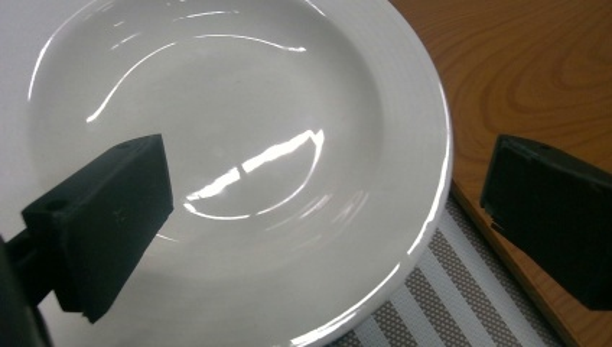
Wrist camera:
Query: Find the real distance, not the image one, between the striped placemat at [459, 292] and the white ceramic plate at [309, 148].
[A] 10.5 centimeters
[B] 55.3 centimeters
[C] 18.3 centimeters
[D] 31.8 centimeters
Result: [A] 10.5 centimeters
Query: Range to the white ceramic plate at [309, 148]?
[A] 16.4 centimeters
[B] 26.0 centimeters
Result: [A] 16.4 centimeters
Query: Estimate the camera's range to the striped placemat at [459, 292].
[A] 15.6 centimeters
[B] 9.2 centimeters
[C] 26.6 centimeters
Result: [A] 15.6 centimeters
